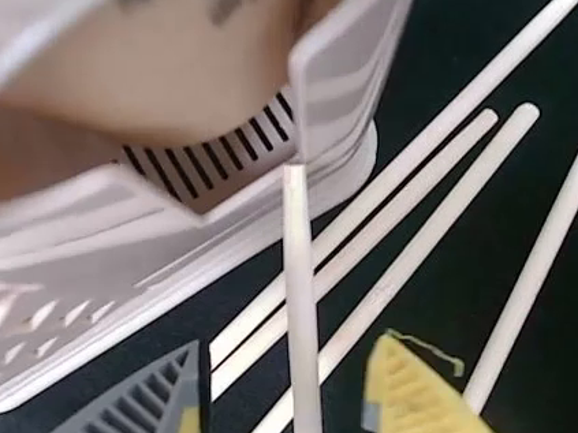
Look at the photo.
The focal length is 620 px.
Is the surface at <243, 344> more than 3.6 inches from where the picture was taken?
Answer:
yes
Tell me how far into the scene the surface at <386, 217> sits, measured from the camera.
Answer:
about 0.171 meters
